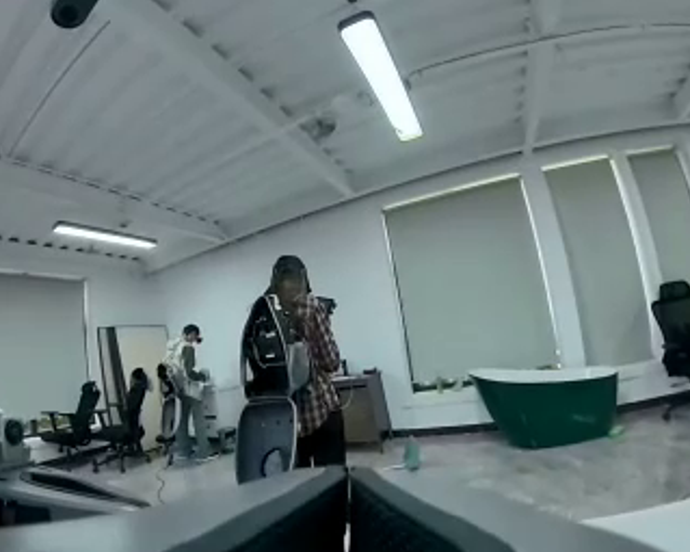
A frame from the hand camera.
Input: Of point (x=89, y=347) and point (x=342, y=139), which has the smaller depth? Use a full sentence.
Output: Of point (x=89, y=347) and point (x=342, y=139), the camera is closer to point (x=342, y=139).
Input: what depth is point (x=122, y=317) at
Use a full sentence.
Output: Point (x=122, y=317) appears at a camera distance of 4.26 metres.
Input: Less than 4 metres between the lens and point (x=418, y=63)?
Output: yes
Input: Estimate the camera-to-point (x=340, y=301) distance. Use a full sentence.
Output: Point (x=340, y=301) has a depth from the camera of 3.71 metres.
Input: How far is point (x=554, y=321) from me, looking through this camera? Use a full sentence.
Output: From the viewpoint of this photo, point (x=554, y=321) is 2.92 metres away.
